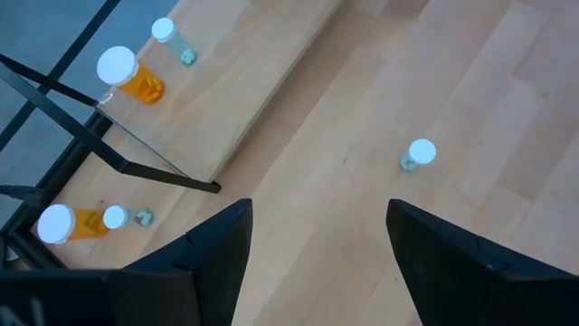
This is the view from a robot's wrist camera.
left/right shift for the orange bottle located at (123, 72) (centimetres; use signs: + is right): -19.7
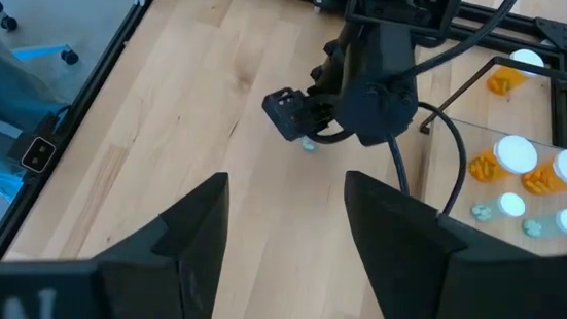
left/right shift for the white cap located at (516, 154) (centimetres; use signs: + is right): +29.2
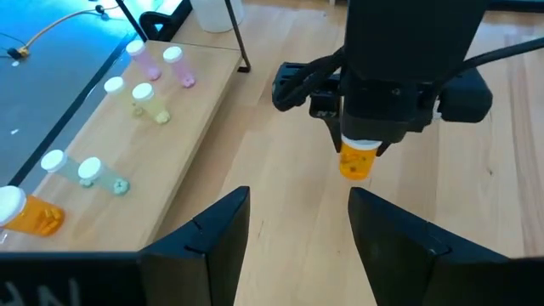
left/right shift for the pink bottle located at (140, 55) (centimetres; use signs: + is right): -21.3
